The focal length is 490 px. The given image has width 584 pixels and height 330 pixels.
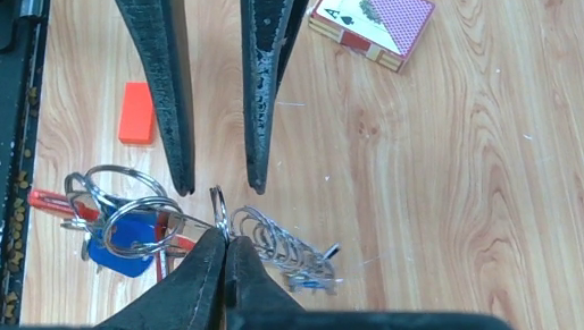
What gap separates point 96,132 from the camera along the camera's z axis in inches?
15.39

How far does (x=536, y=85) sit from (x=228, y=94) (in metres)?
0.27

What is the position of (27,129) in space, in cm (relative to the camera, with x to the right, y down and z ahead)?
(-22.1, -3.0, 38.9)

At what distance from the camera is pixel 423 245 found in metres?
0.39

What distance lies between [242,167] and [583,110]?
29.7 cm

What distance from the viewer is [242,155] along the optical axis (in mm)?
397

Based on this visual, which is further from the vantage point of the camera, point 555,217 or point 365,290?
point 555,217

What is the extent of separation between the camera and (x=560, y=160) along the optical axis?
1.390 feet

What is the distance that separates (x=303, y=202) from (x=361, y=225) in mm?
49

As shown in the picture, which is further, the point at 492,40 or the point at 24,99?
the point at 492,40

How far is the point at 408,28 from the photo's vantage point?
16.83 inches

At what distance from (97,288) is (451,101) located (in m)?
0.33

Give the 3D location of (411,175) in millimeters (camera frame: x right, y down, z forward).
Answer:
(96, 9, 406)

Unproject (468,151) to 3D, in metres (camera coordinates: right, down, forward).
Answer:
(0.145, -0.011, 0.418)

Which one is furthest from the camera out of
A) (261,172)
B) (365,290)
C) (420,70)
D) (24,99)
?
(420,70)

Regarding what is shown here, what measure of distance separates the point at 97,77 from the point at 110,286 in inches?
7.02

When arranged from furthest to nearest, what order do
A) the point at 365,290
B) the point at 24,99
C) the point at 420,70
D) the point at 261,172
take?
1. the point at 420,70
2. the point at 24,99
3. the point at 365,290
4. the point at 261,172

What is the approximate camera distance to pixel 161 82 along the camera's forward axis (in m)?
0.12

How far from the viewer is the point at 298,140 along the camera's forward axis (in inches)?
16.01

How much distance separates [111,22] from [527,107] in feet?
1.22

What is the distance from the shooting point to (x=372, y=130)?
0.42m

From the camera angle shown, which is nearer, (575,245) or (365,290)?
(365,290)

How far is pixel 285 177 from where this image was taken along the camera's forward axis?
15.53 inches
